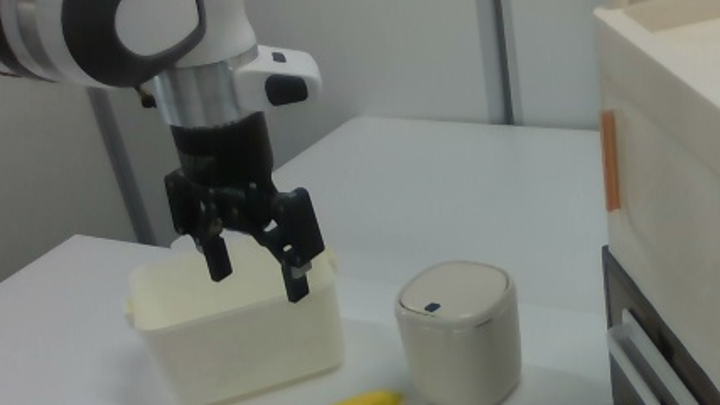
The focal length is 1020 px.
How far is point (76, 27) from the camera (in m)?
0.659
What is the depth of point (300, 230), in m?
0.841
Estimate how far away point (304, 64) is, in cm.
80.6
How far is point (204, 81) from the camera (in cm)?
76.9
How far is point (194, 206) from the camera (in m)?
0.912
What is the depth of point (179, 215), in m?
0.905
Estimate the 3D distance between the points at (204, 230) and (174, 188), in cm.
4.5
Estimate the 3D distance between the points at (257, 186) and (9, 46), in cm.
21.0
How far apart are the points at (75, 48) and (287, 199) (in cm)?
20.9
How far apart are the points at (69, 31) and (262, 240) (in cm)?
24.1
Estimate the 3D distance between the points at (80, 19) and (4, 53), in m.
0.085
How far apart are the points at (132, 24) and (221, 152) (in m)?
0.147
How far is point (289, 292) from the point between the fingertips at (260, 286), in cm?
4.9
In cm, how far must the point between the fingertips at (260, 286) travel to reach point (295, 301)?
5.0
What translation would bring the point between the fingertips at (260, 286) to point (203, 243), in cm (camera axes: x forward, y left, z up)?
-1.0, 4.9, 3.7
